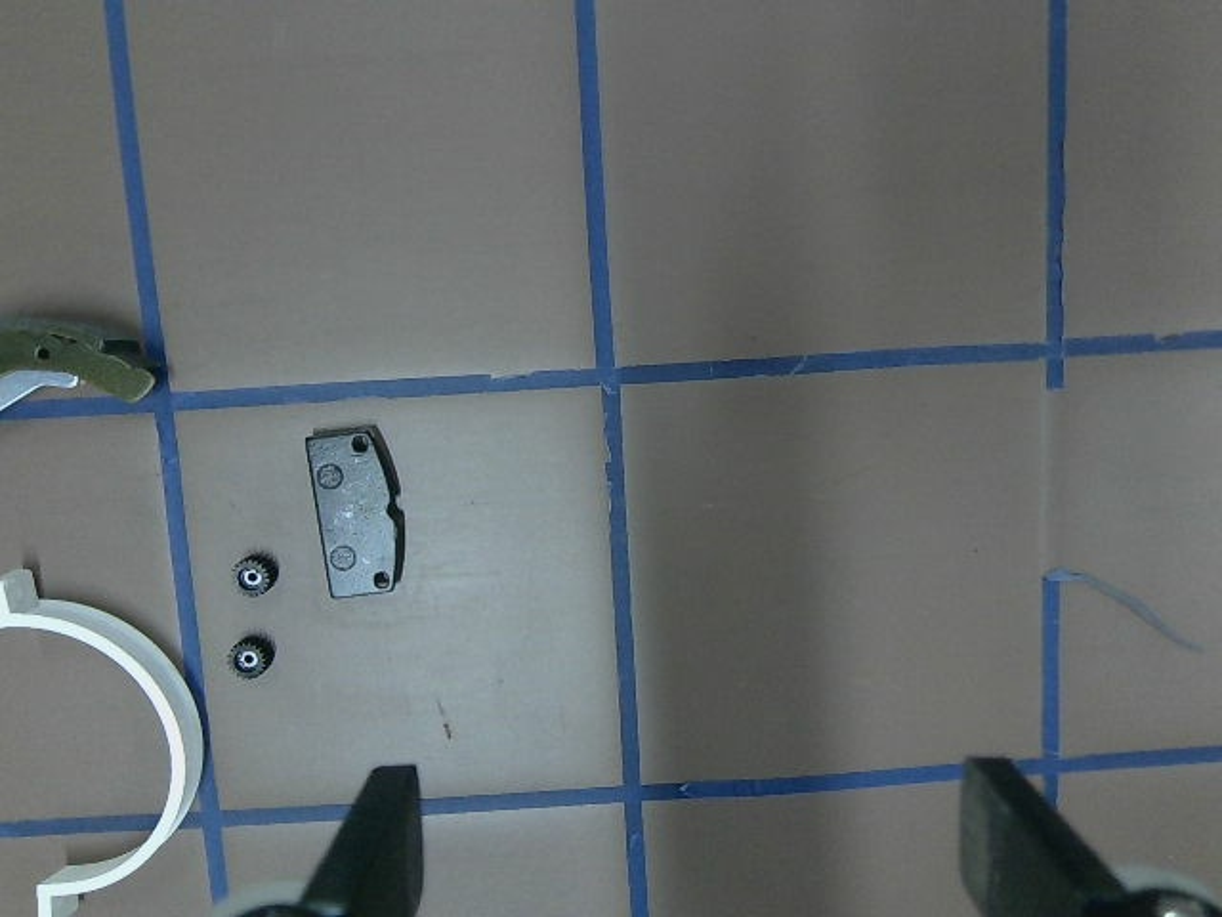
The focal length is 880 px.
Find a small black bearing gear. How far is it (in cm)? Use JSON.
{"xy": [252, 654], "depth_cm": 48.4}
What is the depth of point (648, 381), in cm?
47.5
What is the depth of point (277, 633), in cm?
48.9
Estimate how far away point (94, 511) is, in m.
0.479
